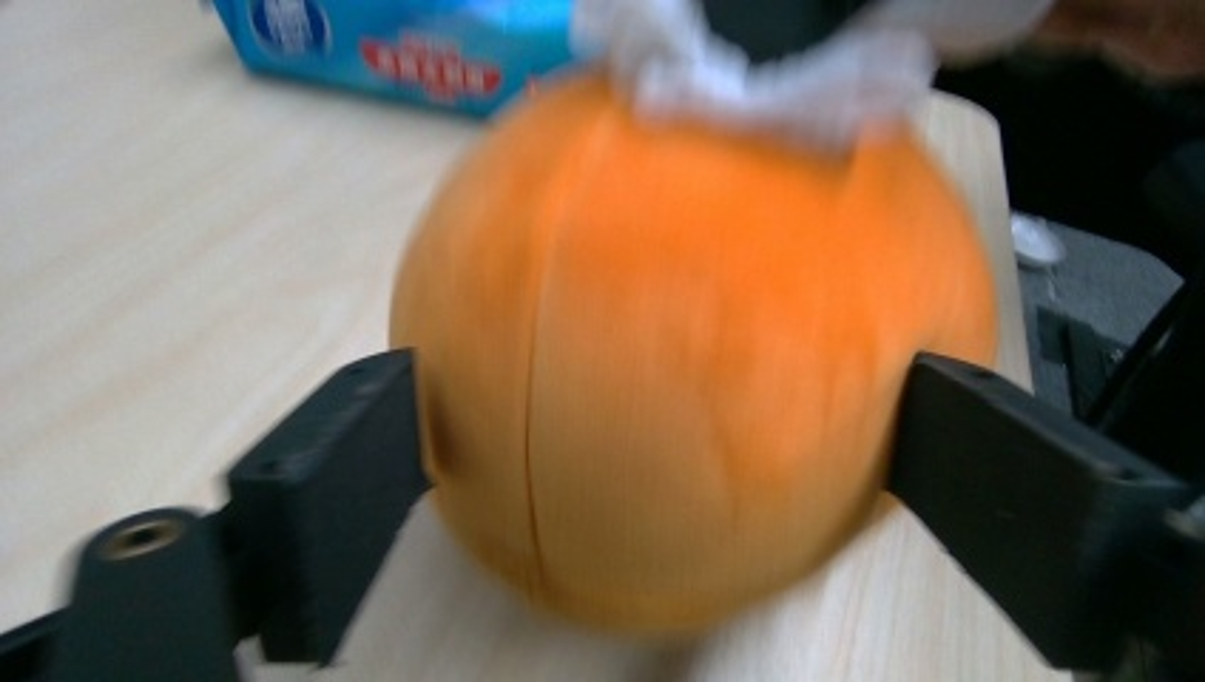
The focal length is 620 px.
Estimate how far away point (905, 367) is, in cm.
8.6
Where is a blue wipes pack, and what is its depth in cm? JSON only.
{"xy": [441, 52], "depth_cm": 25.6}
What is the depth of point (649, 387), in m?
0.073
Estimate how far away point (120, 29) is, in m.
0.294
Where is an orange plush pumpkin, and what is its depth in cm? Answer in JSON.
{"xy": [680, 291], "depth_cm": 7.3}
